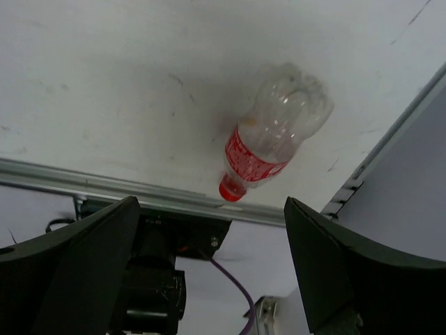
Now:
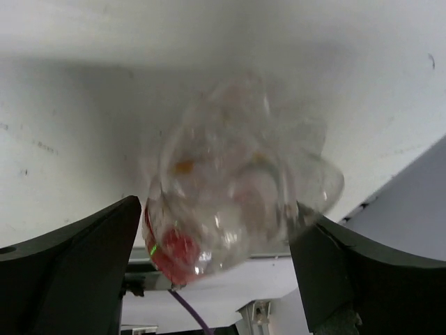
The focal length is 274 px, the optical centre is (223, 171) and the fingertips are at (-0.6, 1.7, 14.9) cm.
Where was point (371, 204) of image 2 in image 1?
[359, 190]
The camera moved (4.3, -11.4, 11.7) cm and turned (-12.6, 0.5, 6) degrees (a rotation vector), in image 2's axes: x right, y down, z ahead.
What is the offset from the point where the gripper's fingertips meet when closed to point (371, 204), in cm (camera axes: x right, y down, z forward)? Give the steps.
Match in image 1: (359, 190)
Lens distortion: small
Corrected for the turn = (359, 190) rotated by (12.6, -0.5, -6) degrees = (356, 115)
Shift in y = 115 - 204 = -89 px
Pixels from centre = 115 - 171 = -56 px
Depth = (focal length * move down - pixels from centre * move ahead) / shift = (274 * (-11.4) - (-56) * 11.7) / (-89) = (-3123.6 - (-655.2)) / (-89) = -2468.4 / (-89) = 27.7 cm
Right of the camera ~ 15.2 cm
Down from the camera ~ 3.4 cm
From the fingertips = (right, down, depth) - fingertips = (15.2, 3.4, 27.7) - (-0.6, 1.7, 14.9) = (15.8, 1.7, 12.8) cm
Between the fingers? no
